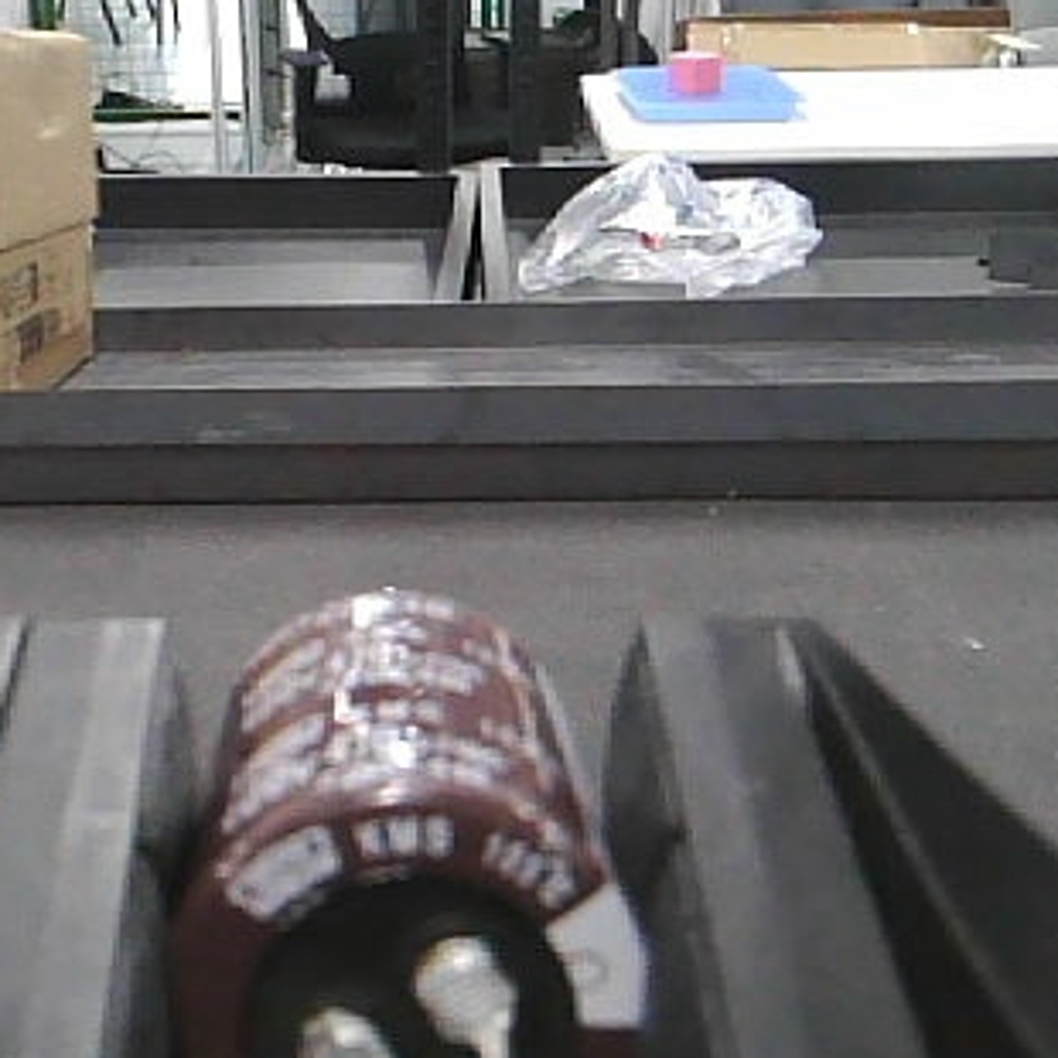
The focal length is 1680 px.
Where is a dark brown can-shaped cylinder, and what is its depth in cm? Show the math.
Location: (401, 834)
Edges: (192, 873), (612, 873)
Span in pixels = 612 - 192 = 420 px
True span ≈ 2.4 cm
Depth = focal length * true span / span in pixels = 1680 * 2.4 / 420 = 9.6 cm
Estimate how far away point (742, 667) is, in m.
0.101
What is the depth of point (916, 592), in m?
0.880
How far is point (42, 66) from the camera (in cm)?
107.5
